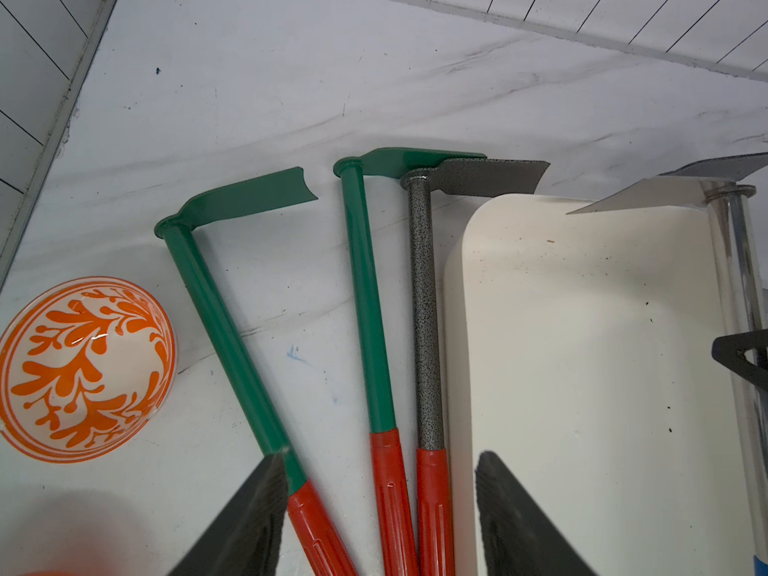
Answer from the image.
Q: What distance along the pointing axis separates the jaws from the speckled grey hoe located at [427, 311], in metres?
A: The speckled grey hoe located at [427, 311]: 0.191 metres.
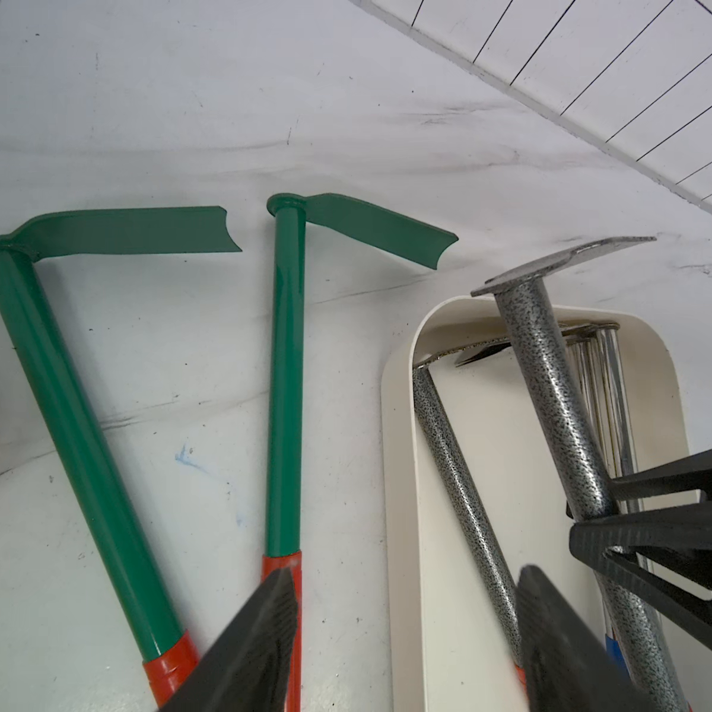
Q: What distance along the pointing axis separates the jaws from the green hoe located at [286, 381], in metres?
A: The green hoe located at [286, 381]: 0.169 metres.
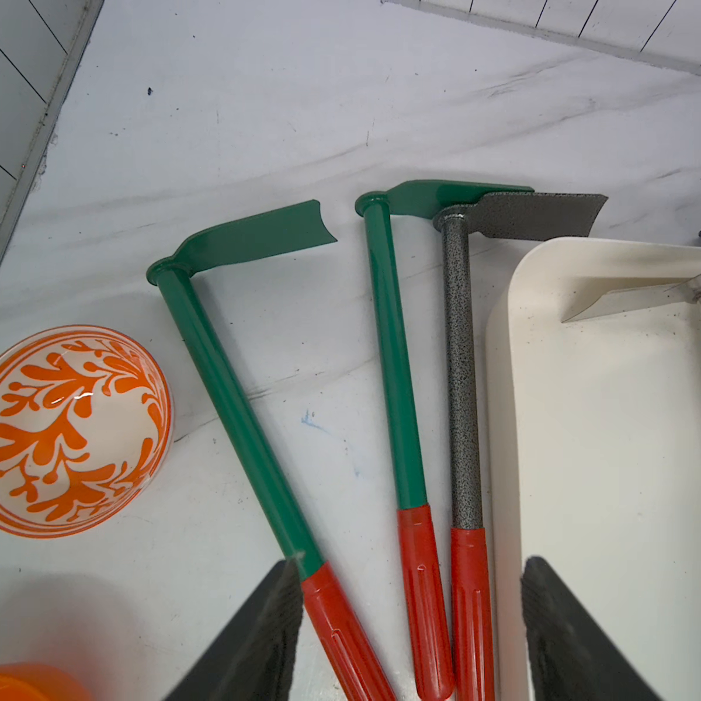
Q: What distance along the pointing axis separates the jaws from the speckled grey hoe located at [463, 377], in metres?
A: The speckled grey hoe located at [463, 377]: 0.194 metres.
